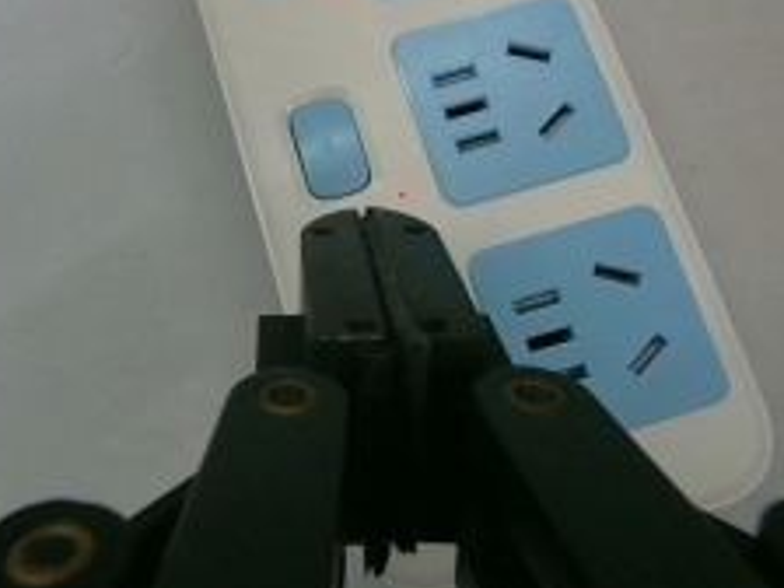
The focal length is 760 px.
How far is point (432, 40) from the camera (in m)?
0.14
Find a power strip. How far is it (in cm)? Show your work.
Position in the image: (432, 99)
Edges: (263, 225), (621, 74)
Size in pixels = √((621 - 263)² + (225 - 74)²) = 389 px
Physical size ≈ 7.0 cm
Depth = focal length × physical size / size in pixels = 760 × 7.0 / 389 = 13.7 cm
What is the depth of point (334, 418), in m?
0.07
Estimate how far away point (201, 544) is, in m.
0.05
